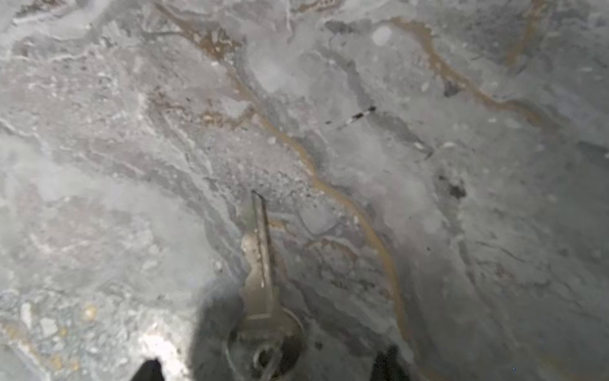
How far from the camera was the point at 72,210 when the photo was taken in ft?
0.376

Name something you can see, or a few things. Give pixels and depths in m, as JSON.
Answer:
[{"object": "key", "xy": [260, 291], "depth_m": 0.112}]

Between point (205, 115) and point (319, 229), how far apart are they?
41 mm

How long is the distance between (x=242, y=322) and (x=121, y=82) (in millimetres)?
68

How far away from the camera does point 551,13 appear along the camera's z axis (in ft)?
0.353

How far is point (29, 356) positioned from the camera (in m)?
0.116

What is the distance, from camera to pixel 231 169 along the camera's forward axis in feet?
0.368

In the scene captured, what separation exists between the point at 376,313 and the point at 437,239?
2.3cm

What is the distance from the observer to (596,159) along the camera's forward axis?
0.353ft

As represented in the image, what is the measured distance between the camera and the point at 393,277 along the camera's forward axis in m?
0.110

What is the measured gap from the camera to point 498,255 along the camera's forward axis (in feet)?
0.358

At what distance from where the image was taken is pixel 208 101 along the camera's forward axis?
112 millimetres

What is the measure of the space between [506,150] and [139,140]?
0.307 ft

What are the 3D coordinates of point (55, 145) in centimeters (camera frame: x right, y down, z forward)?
(-7.0, -1.2, 11.5)

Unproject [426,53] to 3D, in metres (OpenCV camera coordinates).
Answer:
(0.030, -0.033, 0.109)
